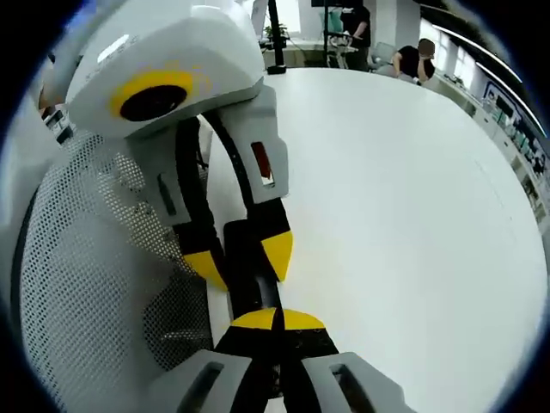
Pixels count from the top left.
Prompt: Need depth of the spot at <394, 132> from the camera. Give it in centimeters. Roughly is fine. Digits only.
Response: 24

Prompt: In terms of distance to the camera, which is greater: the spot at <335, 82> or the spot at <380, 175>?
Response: spot at <335, 82>

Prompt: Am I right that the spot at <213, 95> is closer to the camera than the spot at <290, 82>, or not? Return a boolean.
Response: true

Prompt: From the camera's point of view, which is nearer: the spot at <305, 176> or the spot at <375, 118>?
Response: spot at <305, 176>

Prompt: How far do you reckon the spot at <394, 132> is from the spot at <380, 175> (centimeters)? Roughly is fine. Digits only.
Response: 13

